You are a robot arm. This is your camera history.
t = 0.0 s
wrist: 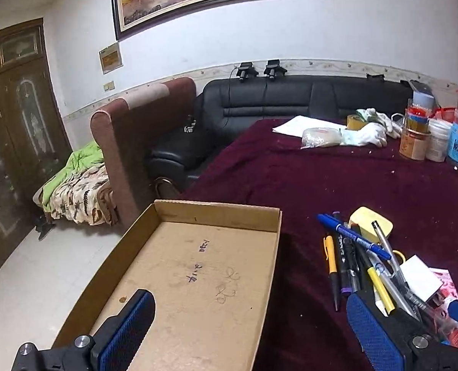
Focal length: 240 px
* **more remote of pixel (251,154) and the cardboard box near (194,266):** Pixel (251,154).
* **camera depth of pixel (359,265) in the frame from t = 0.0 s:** 24.4 cm.
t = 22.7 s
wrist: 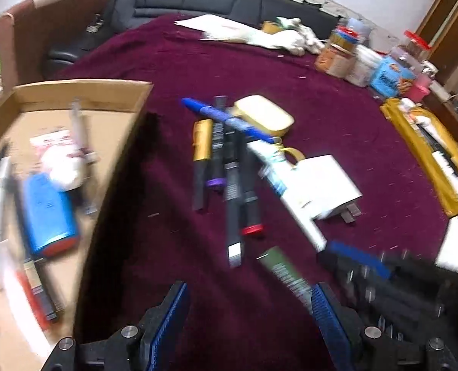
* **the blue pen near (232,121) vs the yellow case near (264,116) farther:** The yellow case.
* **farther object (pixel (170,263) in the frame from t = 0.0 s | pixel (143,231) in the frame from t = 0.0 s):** Pixel (143,231) in the frame from t = 0.0 s.
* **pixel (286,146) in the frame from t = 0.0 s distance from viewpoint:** 70.4 cm.
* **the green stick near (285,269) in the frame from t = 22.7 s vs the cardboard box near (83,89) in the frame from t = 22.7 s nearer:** The green stick.
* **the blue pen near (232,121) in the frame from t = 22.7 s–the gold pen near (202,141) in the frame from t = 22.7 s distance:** 3.5 cm.
